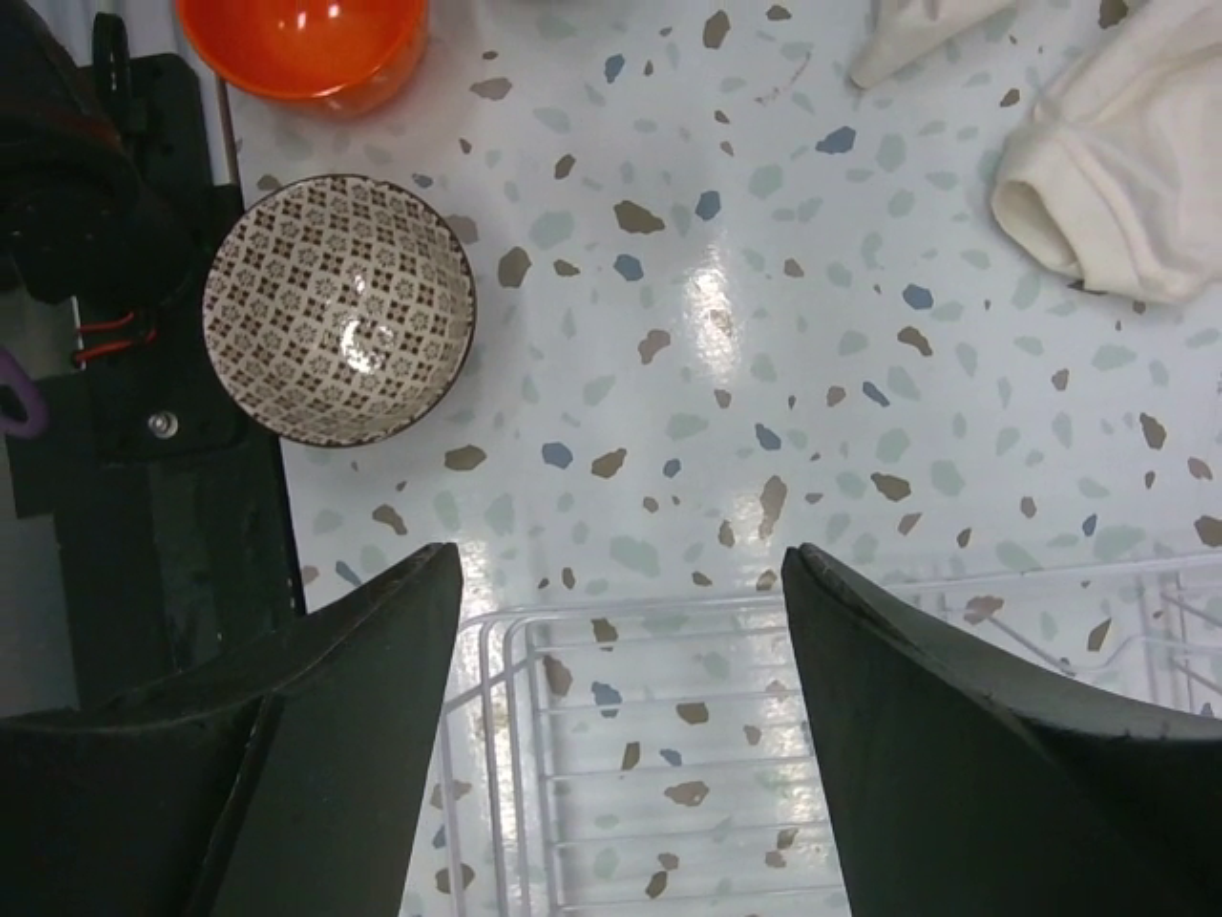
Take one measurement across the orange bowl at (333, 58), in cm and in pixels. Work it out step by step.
Actual span ~ 9.2 cm
Edges: (203, 58), (419, 58)
Apparent span = 419 - 203 = 216 px
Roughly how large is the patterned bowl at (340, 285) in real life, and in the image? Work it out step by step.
Actual span ~ 11.4 cm
Edges: (203, 311), (474, 311)
Apparent span = 474 - 203 = 271 px
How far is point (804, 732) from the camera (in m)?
0.36
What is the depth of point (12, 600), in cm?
36.3
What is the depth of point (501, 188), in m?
0.38
